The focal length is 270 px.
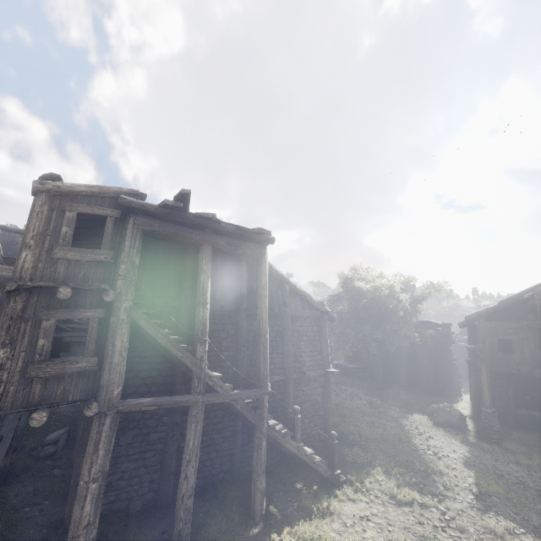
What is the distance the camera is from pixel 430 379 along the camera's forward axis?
25188mm

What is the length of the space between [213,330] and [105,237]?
5.28 meters

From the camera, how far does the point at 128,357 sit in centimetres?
914

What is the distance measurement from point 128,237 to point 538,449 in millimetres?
21866

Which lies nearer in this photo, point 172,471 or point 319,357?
point 172,471

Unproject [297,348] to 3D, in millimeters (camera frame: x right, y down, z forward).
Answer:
(1280, 3760, 13008)

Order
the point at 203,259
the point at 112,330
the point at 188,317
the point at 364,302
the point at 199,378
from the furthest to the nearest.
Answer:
1. the point at 364,302
2. the point at 188,317
3. the point at 203,259
4. the point at 199,378
5. the point at 112,330

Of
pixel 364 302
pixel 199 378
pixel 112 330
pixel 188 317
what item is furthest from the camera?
pixel 364 302

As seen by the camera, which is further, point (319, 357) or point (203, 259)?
point (319, 357)

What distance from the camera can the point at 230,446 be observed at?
10.5 meters

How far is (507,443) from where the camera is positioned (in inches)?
580

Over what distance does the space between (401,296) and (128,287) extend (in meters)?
22.0

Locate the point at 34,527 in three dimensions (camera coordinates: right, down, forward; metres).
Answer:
(-6.61, 7.20, 7.56)

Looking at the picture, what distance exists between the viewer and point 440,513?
9.11 metres

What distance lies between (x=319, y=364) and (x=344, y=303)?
37.7 ft

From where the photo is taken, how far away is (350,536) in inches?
304

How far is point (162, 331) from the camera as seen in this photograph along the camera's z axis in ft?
25.3

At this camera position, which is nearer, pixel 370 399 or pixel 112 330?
pixel 112 330

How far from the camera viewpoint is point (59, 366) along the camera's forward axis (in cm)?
648

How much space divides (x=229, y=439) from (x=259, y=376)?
334 centimetres

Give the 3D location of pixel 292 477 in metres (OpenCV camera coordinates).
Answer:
(0.90, 8.33, 10.90)

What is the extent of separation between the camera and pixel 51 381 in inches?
252

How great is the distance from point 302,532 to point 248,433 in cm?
367
